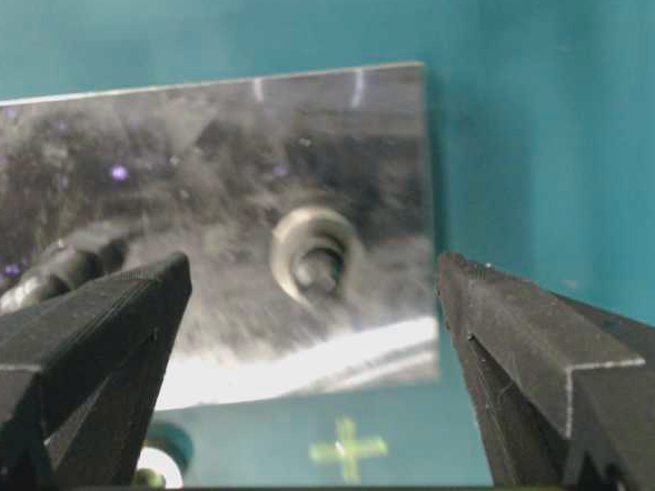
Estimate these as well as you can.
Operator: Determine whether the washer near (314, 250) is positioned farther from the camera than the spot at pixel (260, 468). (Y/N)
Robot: N.
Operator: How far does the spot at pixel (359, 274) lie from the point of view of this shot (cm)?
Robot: About 22.3 centimetres.
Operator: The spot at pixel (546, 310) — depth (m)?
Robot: About 0.111 metres.
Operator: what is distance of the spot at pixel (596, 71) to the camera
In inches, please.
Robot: About 9.2 inches.
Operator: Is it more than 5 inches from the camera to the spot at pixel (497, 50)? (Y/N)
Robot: Y.
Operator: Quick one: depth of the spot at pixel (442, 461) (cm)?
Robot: About 26.9 centimetres.
